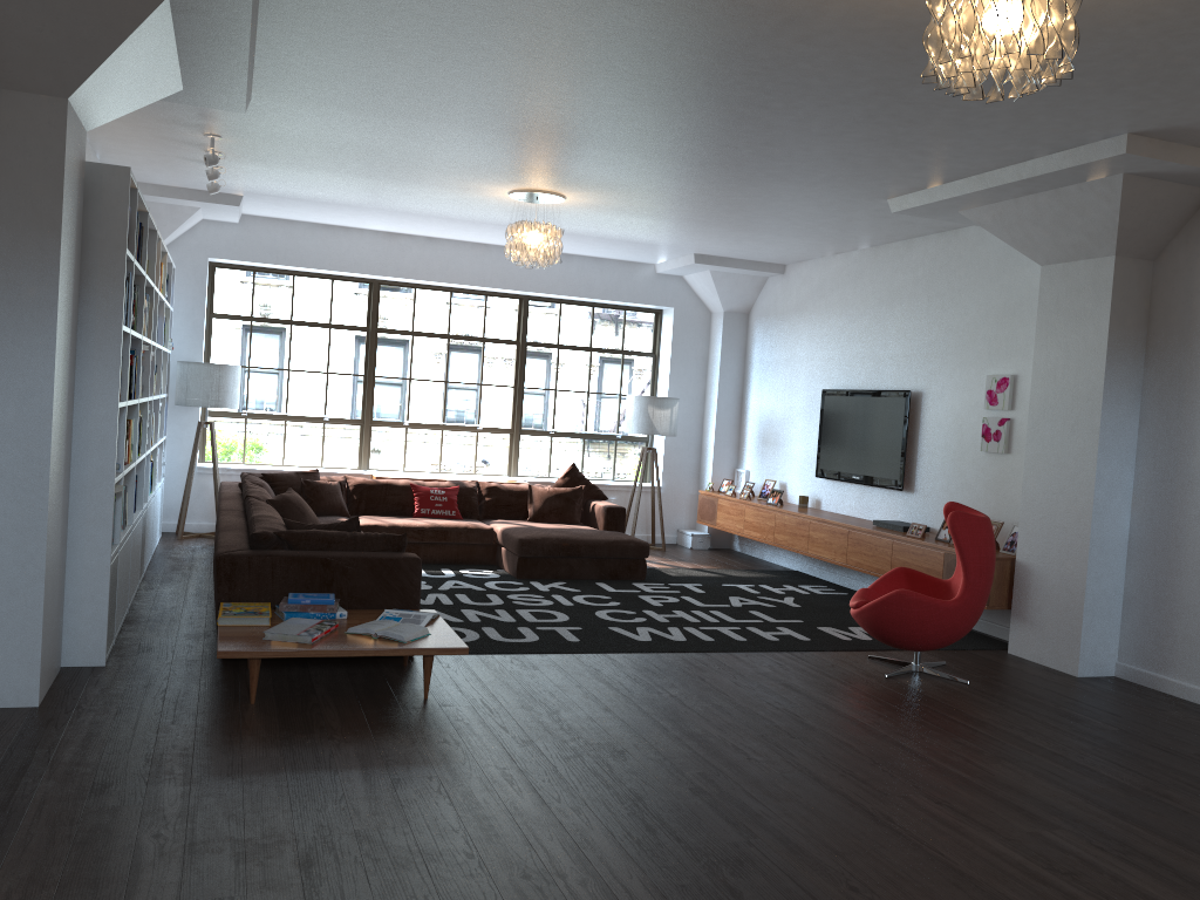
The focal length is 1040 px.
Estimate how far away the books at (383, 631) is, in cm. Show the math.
Opposite edges: (354, 626), (425, 637)
Actual span: about 34.5 cm
Span in the image = sqrt((425 - 354)^2 + (637 - 626)^2) = 72 px
Depth = focal length * actual span / span in the image = 1040 * 34.5 / 72 = 498.3 cm
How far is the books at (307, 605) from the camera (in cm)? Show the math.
Opposite edges: (278, 605), (339, 606)
Actual span: about 30.9 cm
Span in the image = sqrt((339 - 278)^2 + (606 - 605)^2) = 61 px
Depth = focal length * actual span / span in the image = 1040 * 30.9 / 61 = 526.8 cm
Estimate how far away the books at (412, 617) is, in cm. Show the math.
Opposite edges: (379, 616), (436, 618)
Actual span: about 29.5 cm
Span in the image = sqrt((436 - 379)^2 + (618 - 616)^2) = 57 px
Depth = focal length * actual span / span in the image = 1040 * 29.5 / 57 = 538.2 cm
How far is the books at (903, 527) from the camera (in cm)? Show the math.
Opposite edges: (873, 520), (926, 532)
Actual span: about 43.6 cm
Span in the image = sqrt((926 - 873)^2 + (532 - 520)^2) = 54 px
Depth = focal length * actual span / span in the image = 1040 * 43.6 / 54 = 839.7 cm
